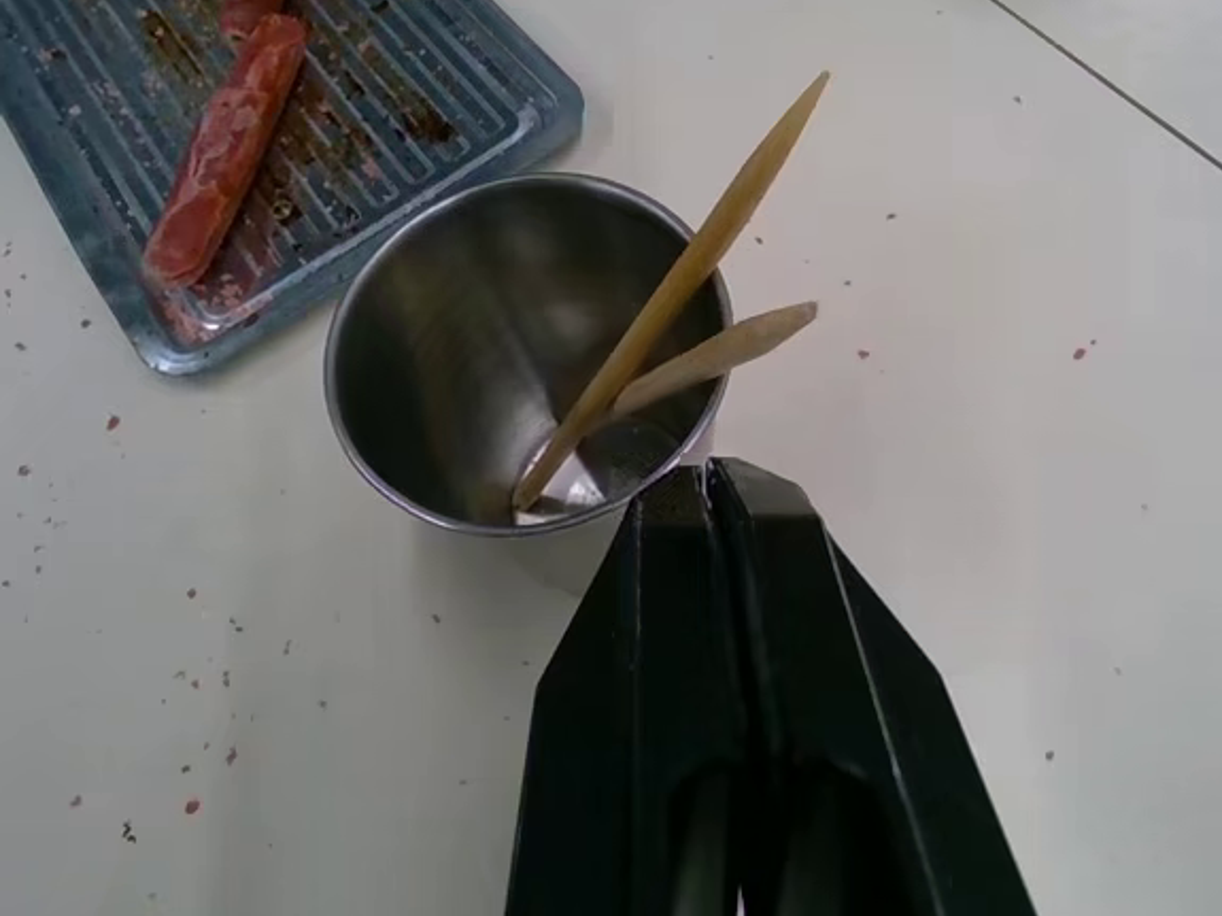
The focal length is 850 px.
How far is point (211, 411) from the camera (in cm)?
24.2
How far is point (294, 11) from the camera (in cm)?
30.2
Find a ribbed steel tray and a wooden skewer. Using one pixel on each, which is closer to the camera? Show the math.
Ribbed steel tray: at (421, 94), depth: about 27.9 cm
Wooden skewer: at (757, 334), depth: about 15.1 cm
Comparison: 15.1 < 27.9
Answer: wooden skewer
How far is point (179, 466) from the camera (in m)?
0.23
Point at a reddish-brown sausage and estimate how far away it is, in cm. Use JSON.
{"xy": [228, 143], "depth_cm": 25.8}
